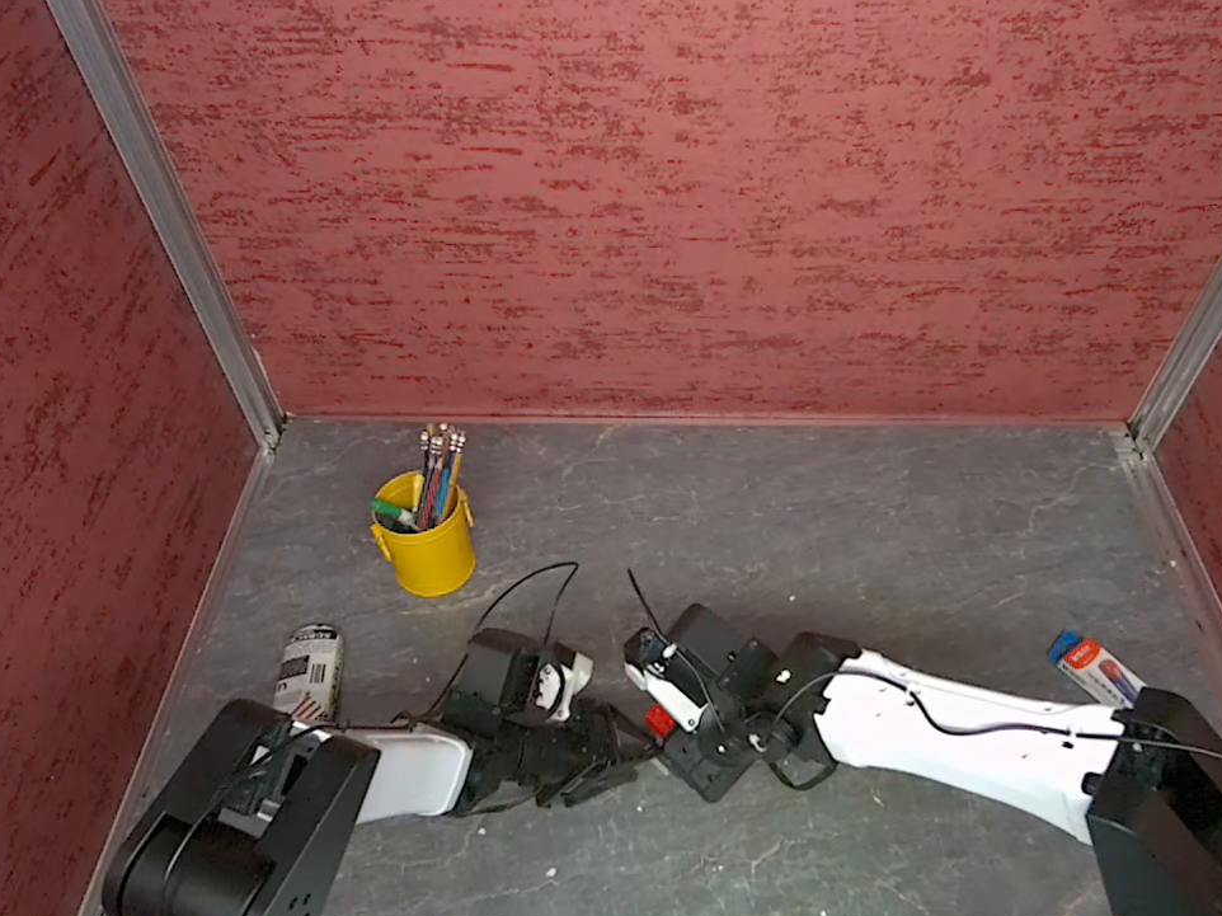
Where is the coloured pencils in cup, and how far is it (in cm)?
(442, 447), 97.0 cm
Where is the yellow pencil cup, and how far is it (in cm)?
(428, 559), 101.0 cm
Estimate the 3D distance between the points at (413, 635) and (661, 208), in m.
0.546
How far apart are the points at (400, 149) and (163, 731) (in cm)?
68.0
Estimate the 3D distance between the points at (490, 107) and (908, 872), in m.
0.851
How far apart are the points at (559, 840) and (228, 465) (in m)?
0.663
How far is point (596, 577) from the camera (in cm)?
107.8
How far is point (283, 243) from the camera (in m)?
1.056
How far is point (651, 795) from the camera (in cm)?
91.3
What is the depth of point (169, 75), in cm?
90.8
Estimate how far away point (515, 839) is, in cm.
88.1
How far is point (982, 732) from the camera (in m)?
0.530
